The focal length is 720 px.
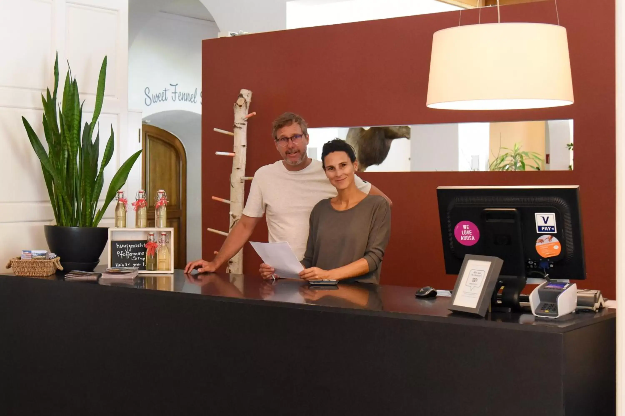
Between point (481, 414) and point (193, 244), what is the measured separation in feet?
26.9

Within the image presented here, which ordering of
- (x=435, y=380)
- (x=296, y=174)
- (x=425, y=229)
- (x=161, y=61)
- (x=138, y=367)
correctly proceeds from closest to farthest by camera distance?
(x=435, y=380), (x=138, y=367), (x=296, y=174), (x=425, y=229), (x=161, y=61)

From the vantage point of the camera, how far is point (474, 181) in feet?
16.4

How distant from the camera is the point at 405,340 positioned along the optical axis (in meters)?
2.40

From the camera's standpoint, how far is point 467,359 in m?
2.27

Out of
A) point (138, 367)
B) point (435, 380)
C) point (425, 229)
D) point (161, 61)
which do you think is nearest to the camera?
point (435, 380)

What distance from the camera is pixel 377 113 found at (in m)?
5.33

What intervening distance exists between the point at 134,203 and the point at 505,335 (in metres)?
2.17

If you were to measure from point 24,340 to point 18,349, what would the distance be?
7 cm

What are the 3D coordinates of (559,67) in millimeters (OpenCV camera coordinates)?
(881, -500, 2559)

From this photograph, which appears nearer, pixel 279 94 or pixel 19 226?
pixel 19 226

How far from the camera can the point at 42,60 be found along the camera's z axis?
4312mm

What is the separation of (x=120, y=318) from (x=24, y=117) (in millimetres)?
1561

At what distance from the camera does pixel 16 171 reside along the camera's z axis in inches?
166

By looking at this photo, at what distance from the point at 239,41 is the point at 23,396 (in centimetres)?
347

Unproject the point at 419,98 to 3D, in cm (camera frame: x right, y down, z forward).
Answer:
(77, -78, 514)

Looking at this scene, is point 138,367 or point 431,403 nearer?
point 431,403

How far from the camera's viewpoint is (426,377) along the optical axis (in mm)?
2348

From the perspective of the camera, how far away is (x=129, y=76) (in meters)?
8.66

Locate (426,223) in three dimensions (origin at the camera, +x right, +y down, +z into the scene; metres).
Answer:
(0.82, 0.11, 5.12)

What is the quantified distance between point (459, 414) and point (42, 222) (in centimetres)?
298

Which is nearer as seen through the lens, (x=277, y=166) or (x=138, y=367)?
(x=138, y=367)

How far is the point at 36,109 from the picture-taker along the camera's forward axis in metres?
4.29
